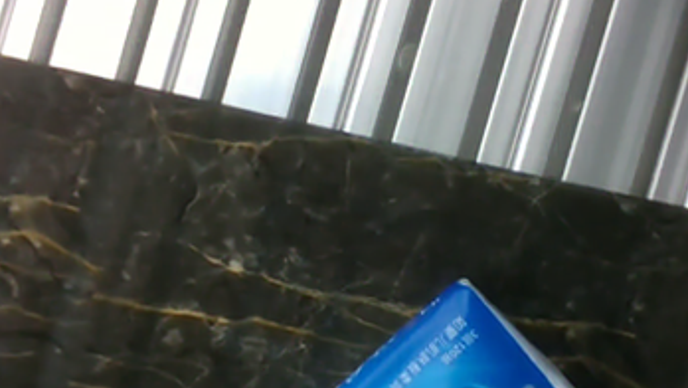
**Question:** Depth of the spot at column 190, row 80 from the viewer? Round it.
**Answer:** 0.41 meters.

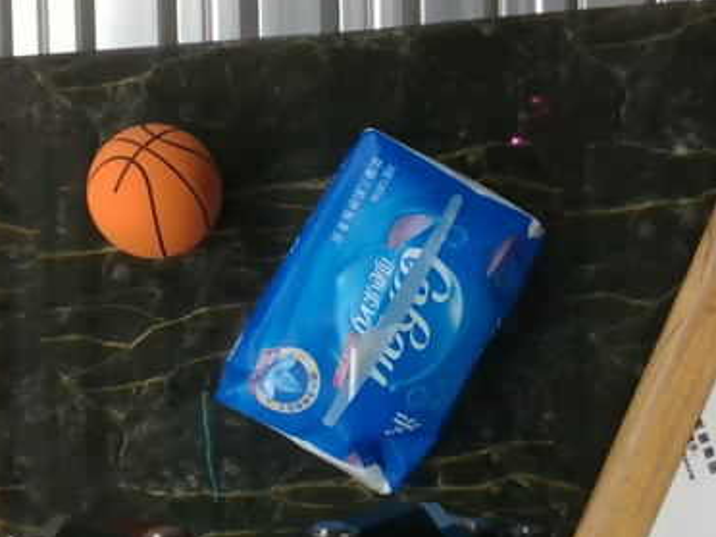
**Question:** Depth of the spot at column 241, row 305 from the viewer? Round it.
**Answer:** 0.42 meters.

